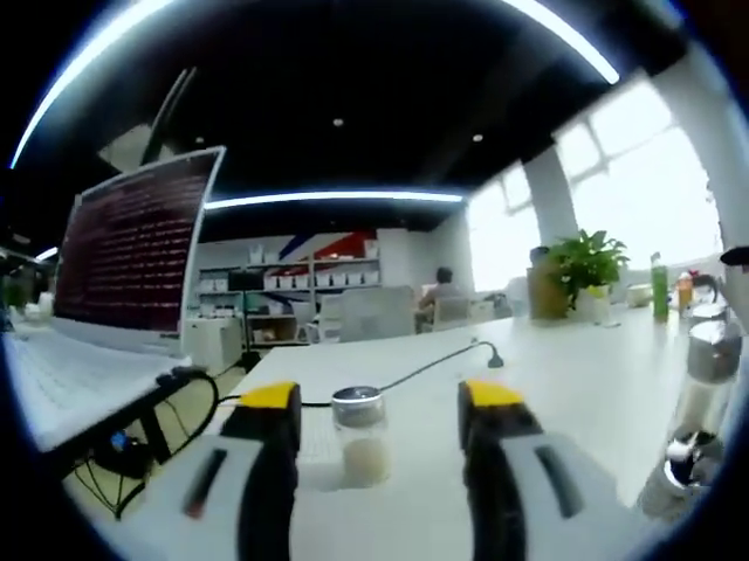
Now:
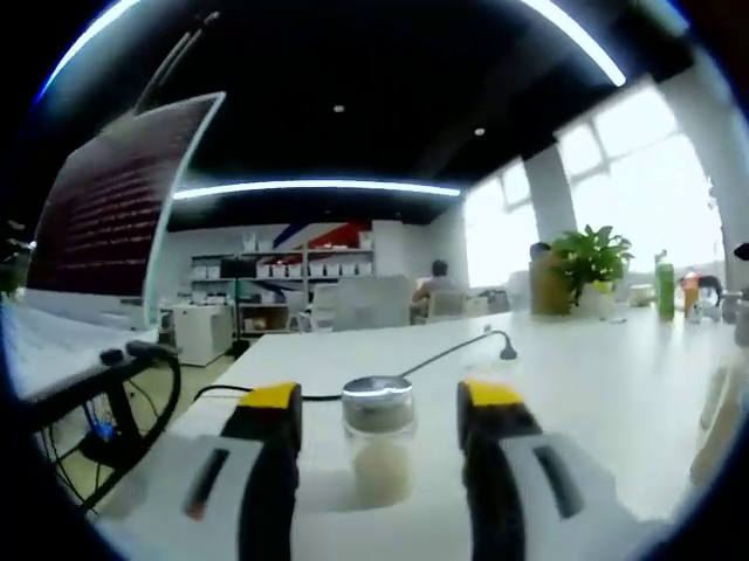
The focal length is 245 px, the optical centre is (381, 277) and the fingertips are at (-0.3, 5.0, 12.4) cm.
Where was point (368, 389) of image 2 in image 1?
[351, 397]
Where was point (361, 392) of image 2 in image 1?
[346, 399]
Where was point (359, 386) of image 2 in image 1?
[347, 394]
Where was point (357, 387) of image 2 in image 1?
[345, 395]
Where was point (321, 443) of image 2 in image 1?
[318, 442]
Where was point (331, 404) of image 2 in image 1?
[327, 410]
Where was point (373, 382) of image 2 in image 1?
[355, 392]
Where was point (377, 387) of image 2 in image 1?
[358, 396]
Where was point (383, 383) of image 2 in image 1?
[361, 393]
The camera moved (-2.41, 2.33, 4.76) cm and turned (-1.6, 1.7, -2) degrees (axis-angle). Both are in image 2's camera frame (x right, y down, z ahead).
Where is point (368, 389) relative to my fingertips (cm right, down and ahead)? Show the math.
Same point in image 1: (351, 397)
Lens distortion: too large to triangulate
Depth ~ 13.4 cm
Right of the camera ~ -0.8 cm
Down from the camera ~ 6.7 cm
Offset = (right, down, depth) - fingertips = (-0.8, 6.7, 13.4) - (-0.3, 5.0, 12.4) = (-0.5, 1.7, 1.0) cm
Between the fingers? maybe
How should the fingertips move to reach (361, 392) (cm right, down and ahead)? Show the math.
Same point in image 1: (346, 399)
Lens distortion: too large to triangulate
Depth ~ 13.1 cm
Right of the camera ~ -1.2 cm
Down from the camera ~ 6.7 cm
Offset = (right, down, depth) - fingertips = (-1.2, 6.7, 13.1) - (-0.3, 5.0, 12.4) = (-0.9, 1.7, 0.7) cm
Between the fingers? maybe
